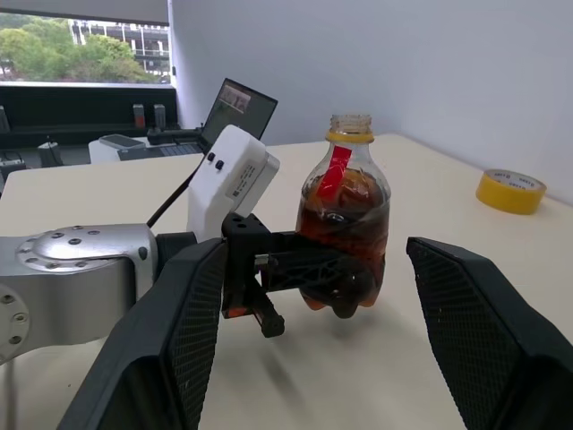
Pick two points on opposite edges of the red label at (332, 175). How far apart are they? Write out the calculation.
Physical size ≈ 4.1 cm
Edge pixels: (323, 201), (344, 147)
Apparent size = √((344 - 323)² + (201 - 147)²) = 58 px
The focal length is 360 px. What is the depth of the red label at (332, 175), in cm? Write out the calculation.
Distance = focal length × physical size / apparent size = 360 × 4.1 / 58 = 25.4 cm
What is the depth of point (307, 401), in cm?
25.4
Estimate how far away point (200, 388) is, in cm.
7.5
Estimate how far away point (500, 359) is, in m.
0.063
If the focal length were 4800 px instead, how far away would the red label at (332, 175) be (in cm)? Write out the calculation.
Distance = focal length × physical size / apparent size = 4800 × 4.1 / 58 = 339.3 cm
